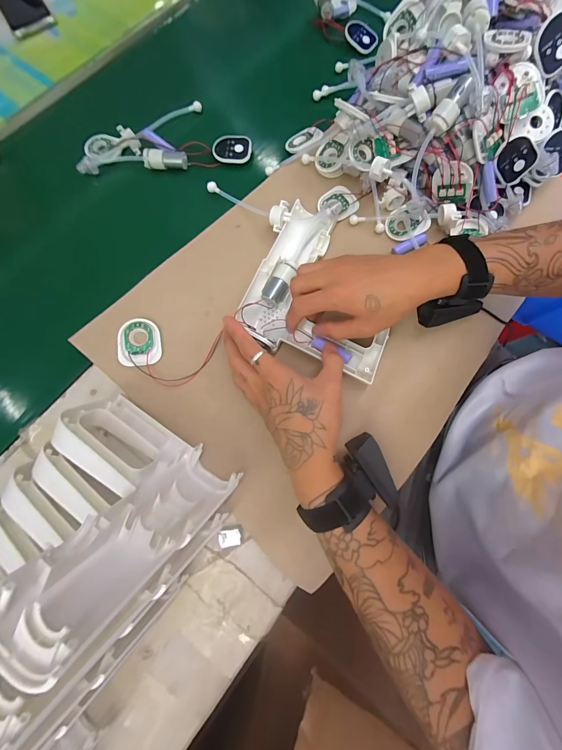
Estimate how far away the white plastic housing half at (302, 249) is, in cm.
41.1
